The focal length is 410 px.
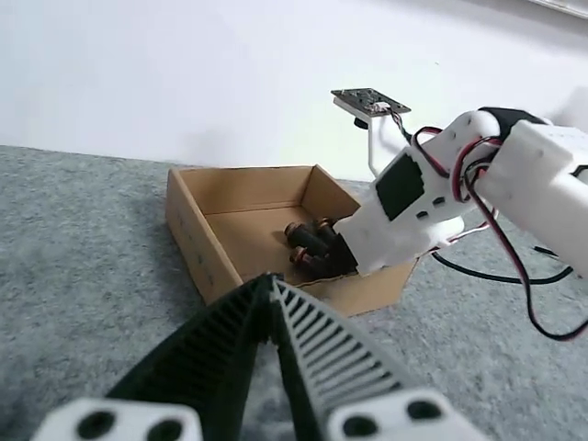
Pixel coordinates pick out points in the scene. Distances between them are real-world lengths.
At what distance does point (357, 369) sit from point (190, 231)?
0.774 feet

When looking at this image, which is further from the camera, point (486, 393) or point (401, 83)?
point (401, 83)

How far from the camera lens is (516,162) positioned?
0.176m

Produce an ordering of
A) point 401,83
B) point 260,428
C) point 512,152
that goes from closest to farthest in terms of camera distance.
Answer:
point 512,152
point 260,428
point 401,83

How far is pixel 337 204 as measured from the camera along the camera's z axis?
1.267 ft

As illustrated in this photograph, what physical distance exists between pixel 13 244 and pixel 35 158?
13.5cm

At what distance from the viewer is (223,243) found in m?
0.350

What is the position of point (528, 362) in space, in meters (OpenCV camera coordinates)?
(0.179, 0.109, 0.317)

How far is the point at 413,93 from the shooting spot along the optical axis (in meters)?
0.484

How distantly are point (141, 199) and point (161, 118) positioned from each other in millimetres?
100

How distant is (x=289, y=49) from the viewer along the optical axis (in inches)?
16.65

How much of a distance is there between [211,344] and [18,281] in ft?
0.776

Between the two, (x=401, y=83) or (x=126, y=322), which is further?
(x=401, y=83)

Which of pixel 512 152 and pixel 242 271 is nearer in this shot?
pixel 512 152

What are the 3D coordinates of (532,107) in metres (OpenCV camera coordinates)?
(0.306, -0.146, 0.535)

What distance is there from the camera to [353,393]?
0.259ft

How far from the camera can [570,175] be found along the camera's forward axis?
0.544 feet

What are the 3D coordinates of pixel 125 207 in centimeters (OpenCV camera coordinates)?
(-14.9, -1.1, 36.5)

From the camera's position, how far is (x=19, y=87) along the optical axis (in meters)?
0.383

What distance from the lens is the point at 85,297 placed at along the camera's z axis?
0.891ft

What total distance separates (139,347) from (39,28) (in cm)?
29.8

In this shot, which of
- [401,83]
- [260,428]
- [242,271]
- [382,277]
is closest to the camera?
[260,428]

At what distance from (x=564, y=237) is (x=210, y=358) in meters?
0.146
